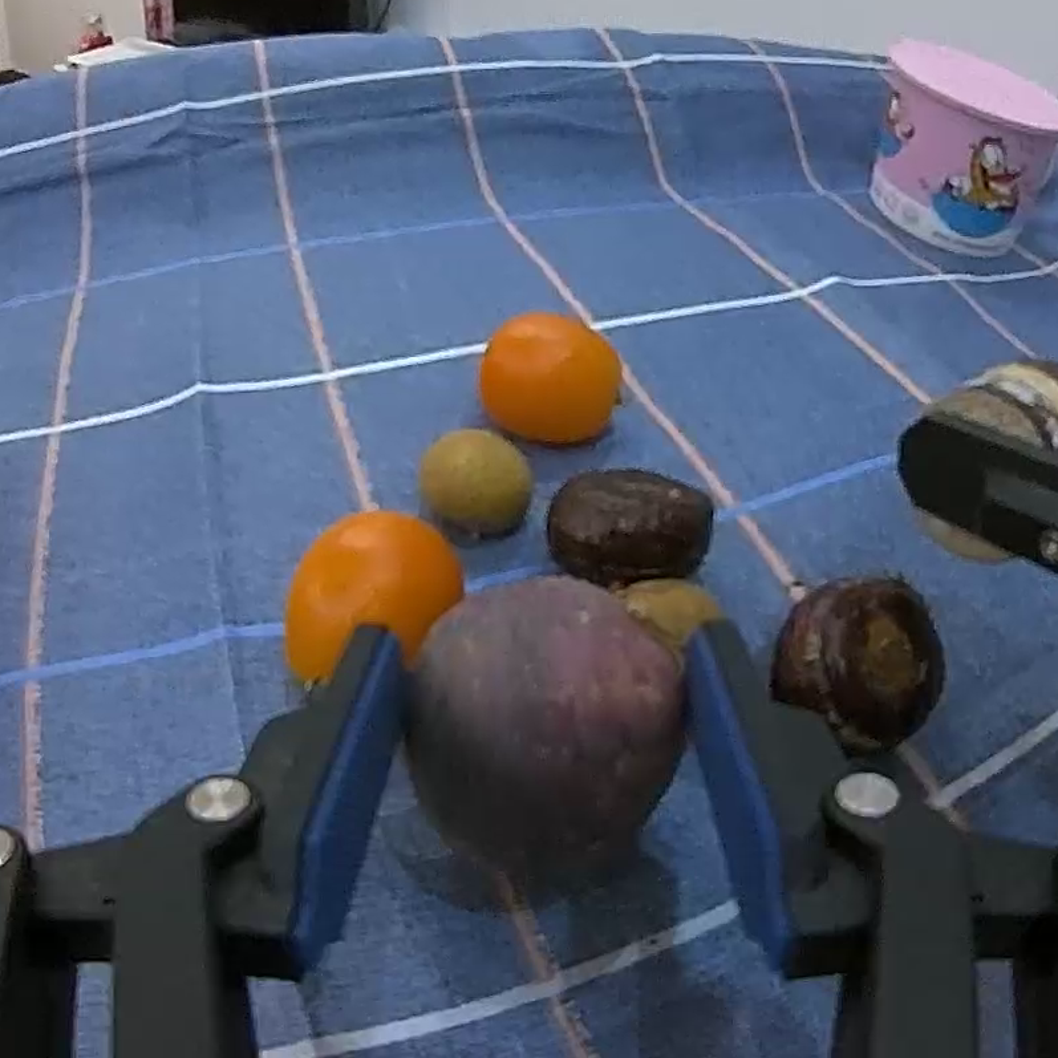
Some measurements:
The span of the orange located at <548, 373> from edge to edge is 1.5 inches.
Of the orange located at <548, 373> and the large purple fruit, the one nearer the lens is the large purple fruit.
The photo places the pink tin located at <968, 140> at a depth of 12.7 inches.
